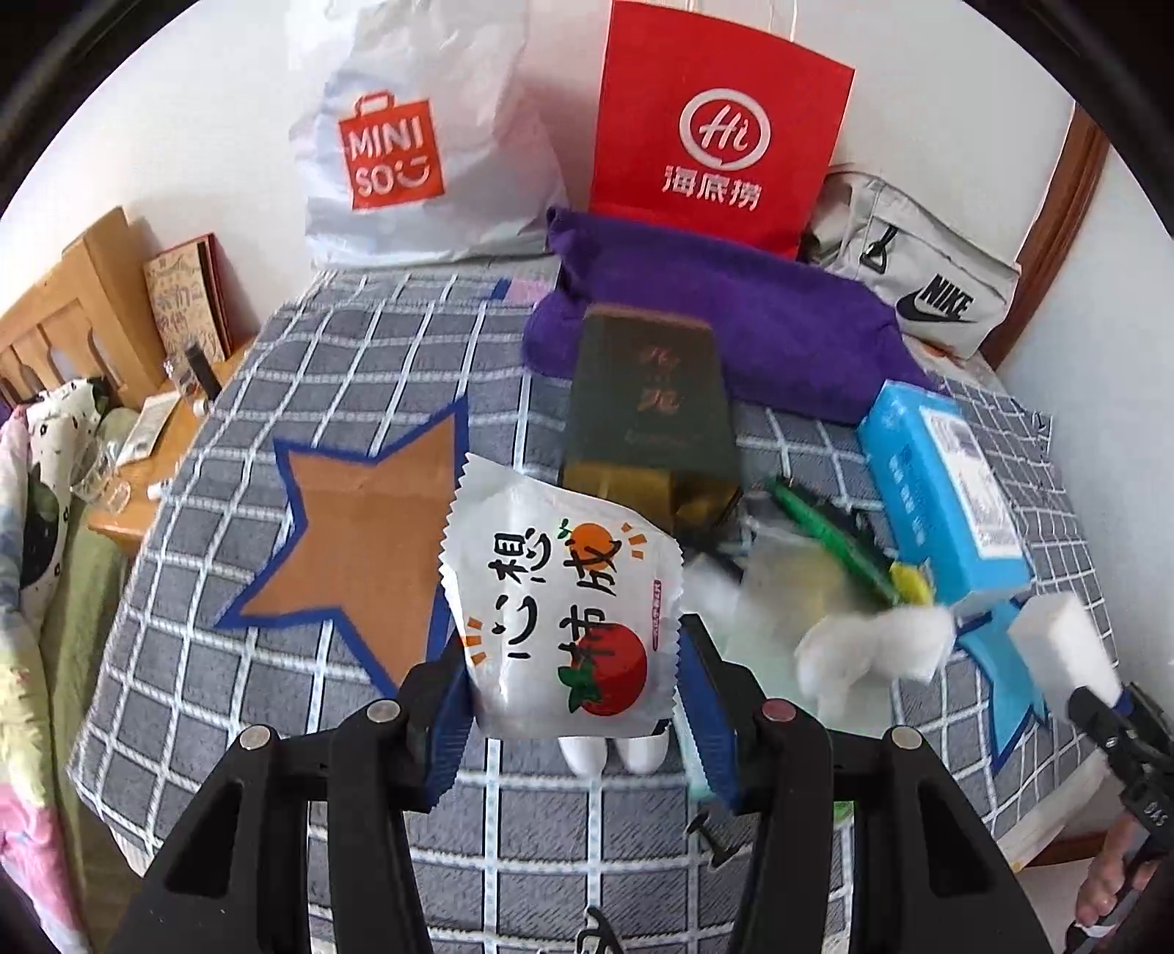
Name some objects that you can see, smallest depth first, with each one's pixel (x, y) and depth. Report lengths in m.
crumpled white tissue: [910, 642], 0.140 m
dark green box: [649, 431], 0.190 m
blue box: [949, 516], 0.198 m
purple cloth: [802, 339], 0.351 m

